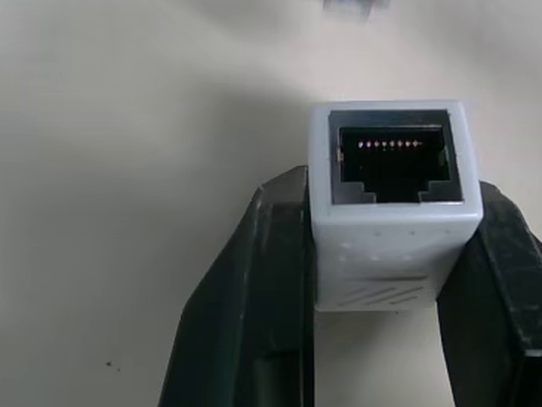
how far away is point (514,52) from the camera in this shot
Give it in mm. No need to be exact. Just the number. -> 115
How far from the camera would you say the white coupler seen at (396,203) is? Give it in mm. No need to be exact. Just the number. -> 74
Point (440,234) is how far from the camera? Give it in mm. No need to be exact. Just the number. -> 75
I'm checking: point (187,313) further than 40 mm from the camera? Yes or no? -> Yes.
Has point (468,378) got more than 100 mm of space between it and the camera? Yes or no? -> No.
